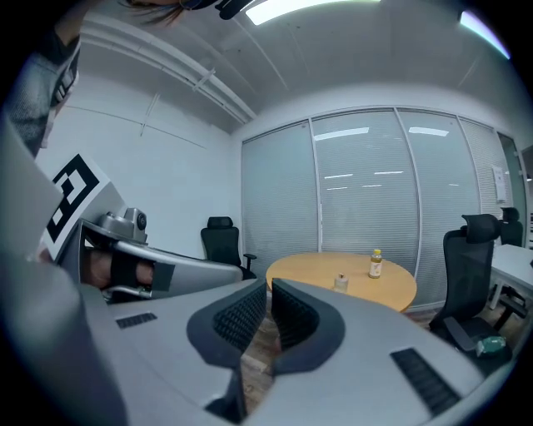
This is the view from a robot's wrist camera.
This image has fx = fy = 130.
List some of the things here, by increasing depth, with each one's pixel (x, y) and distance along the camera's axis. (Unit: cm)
small glass jar: [341, 283], 50.9 cm
bottle with yellow cap: [375, 272], 56.8 cm
black office chair: [220, 238], 159.5 cm

